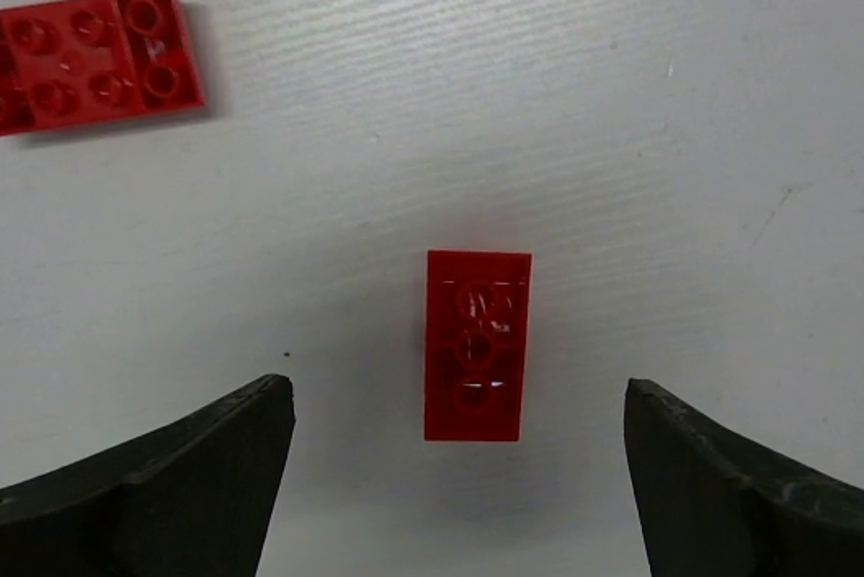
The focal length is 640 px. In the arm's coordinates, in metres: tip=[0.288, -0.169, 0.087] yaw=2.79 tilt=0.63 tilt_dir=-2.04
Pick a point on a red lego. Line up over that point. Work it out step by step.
Red lego: pixel (103, 58)
Spot straight below the gripper: (446, 331)
Offset right in the picture ~ -0.093 m
Offset up in the picture ~ 0.080 m
Picture right, in the arm's axes = (cos(yaw), sin(yaw)) = (cos(2.79), sin(2.79)) = (-0.939, 0.344)
Picture up, in the arm's axes = (-sin(yaw), cos(yaw)) = (-0.344, -0.939)
Move = offset right * picture right + offset up * picture up = -0.093 * (-0.939, 0.344) + 0.080 * (-0.344, -0.939) = (0.060, -0.107) m
Target = tip + move = (0.288, -0.169) + (0.060, -0.107) = (0.348, -0.276) m
Distance to move = sqrt(0.060**2 + (-0.107)**2) = 0.123 m
Lined up before the move (within 0.02 m)? 0.123 >= 0.02, so no
